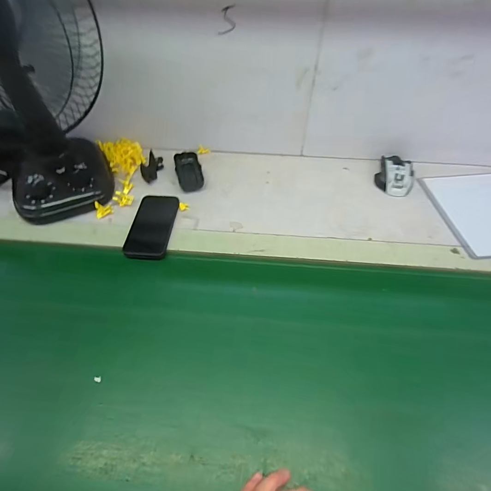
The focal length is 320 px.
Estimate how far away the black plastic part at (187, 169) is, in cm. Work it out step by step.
Edge pixels: (184, 151), (193, 192)
Real size parallel to the image plane: about 8.8 cm
Size in the image = sqrt((193 - 184)^2 + (192 - 151)^2) = 42 px
Distance from the camera = focal length * real size / size in the image = 320 * 8.8 / 42 = 67.0 cm
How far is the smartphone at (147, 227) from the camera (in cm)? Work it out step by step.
Edge pixels: (159, 196), (141, 259)
Real size parallel to the image plane: about 12.3 cm
Size in the image = sqrt((159 - 141)^2 + (259 - 196)^2) = 66 px
Distance from the camera = focal length * real size / size in the image = 320 * 12.3 / 66 = 59.6 cm
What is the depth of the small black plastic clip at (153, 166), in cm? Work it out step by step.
Edge pixels: (161, 156), (145, 181)
Real size parallel to the image plane: about 6.4 cm
Size in the image = sqrt((161 - 145)^2 + (181 - 156)^2) = 30 px
Distance from the camera = focal length * real size / size in the image = 320 * 6.4 / 30 = 68.3 cm
